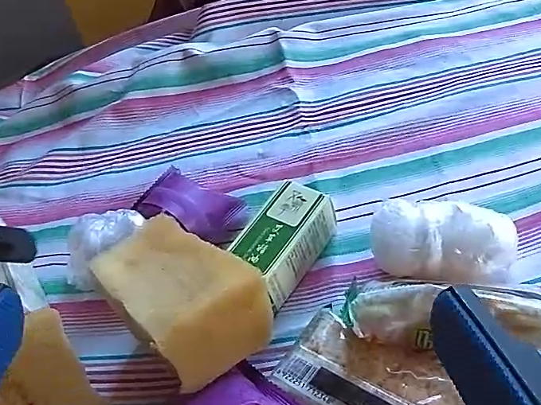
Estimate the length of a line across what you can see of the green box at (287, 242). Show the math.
True span ≈ 4.1 cm
Endpoints: (255, 215), (313, 264)
Span in the image = sqrt((313 - 255)^2 + (264 - 215)^2) = 76 px
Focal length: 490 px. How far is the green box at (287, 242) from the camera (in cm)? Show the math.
Distance from the camera = focal length * true span / span in the image = 490 * 4.1 / 76 = 26.4 cm
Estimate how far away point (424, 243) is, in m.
0.213
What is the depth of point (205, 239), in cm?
28.1
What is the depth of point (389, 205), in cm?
22.9
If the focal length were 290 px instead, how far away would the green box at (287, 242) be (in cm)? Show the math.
Distance from the camera = focal length * true span / span in the image = 290 * 4.1 / 76 = 15.6 cm
